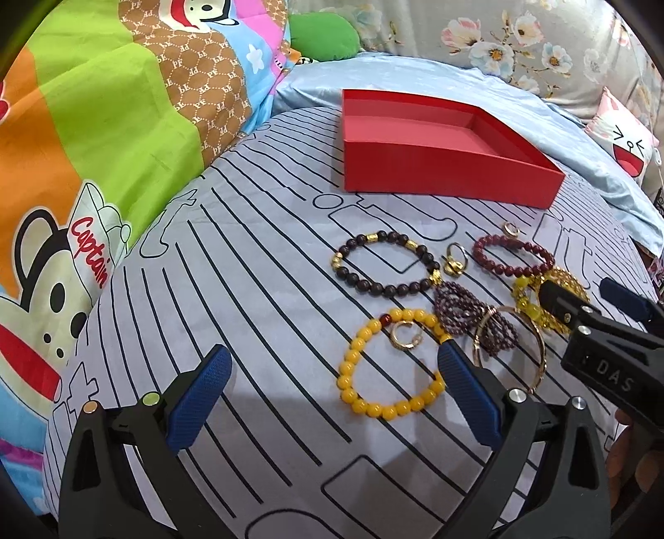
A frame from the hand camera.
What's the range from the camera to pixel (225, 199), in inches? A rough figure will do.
9 inches

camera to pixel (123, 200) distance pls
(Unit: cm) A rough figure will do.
19 centimetres

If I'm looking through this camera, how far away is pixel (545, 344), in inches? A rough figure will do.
5 inches

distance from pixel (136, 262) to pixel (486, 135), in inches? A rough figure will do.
19 inches

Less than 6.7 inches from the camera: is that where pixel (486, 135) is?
no

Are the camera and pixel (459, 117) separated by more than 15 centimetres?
yes

